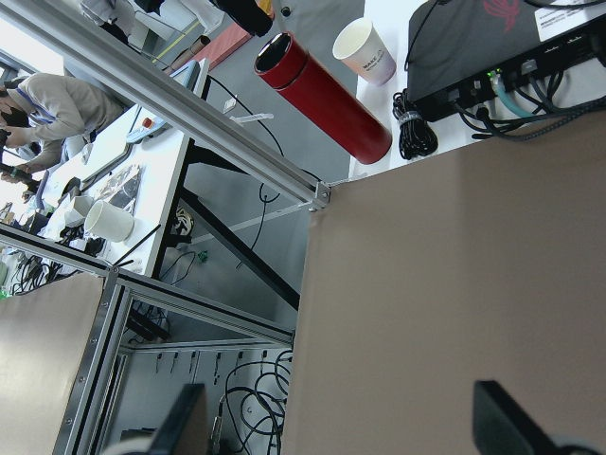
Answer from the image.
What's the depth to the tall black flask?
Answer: not in this picture
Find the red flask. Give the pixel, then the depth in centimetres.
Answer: (321, 96), 57.6 centimetres
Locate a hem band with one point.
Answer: hem band not found
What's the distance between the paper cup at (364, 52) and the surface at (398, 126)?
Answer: 12.5 centimetres
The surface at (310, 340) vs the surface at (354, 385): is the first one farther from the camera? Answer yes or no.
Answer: yes
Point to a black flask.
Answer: not in the image
